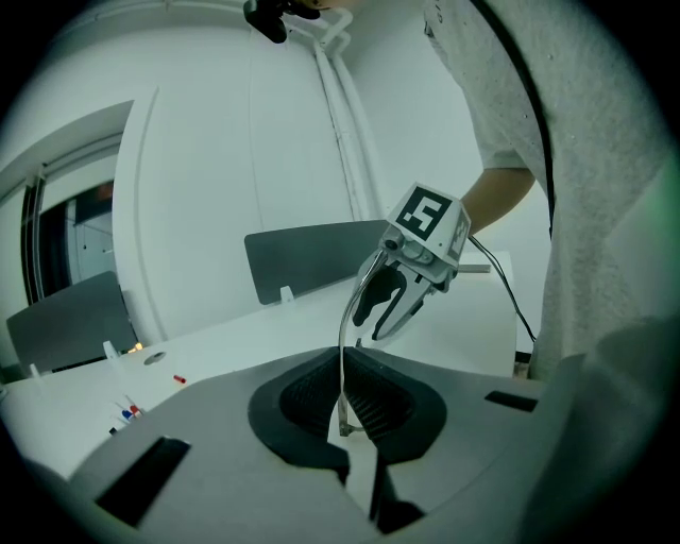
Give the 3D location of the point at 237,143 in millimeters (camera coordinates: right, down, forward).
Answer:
(-451, -552, 526)

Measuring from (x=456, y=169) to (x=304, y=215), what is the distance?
2.914 ft

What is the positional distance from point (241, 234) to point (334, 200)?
1.664 feet

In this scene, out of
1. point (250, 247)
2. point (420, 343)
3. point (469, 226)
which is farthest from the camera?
point (250, 247)

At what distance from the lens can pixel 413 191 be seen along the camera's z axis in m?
0.177

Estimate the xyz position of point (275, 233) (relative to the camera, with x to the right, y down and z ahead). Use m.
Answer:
(-0.224, -0.126, 0.528)

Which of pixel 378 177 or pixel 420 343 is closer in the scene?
pixel 420 343

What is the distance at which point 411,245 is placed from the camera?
18.9cm

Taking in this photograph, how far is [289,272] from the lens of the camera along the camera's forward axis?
0.564 m

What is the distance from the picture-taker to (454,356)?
0.173 m

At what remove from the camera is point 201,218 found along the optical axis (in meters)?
0.471

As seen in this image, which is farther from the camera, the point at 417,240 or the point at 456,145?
the point at 456,145

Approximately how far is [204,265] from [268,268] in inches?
9.93

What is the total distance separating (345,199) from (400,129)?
63.3 centimetres

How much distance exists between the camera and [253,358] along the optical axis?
254 millimetres

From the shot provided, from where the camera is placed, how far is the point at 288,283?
56.3 centimetres

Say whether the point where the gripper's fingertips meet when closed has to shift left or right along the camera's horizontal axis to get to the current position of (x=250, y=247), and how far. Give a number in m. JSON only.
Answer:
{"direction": "left", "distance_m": 0.300}

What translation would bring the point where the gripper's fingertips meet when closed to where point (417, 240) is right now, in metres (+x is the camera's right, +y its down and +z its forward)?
(0.079, -0.086, 0.061)

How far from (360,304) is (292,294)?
40.9 centimetres

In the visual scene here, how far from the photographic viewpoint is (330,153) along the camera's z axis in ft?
2.717

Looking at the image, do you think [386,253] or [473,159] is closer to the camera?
[386,253]

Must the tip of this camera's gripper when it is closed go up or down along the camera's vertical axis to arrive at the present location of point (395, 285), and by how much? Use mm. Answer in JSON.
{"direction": "up", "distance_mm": 30}

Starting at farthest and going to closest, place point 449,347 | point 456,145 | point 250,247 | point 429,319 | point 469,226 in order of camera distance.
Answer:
point 456,145, point 250,247, point 429,319, point 449,347, point 469,226

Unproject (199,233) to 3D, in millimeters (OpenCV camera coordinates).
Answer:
(-515, -133, 469)

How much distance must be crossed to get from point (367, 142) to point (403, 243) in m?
1.110

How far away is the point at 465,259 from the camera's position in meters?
0.638

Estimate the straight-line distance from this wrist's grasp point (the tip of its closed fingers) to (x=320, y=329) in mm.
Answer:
238
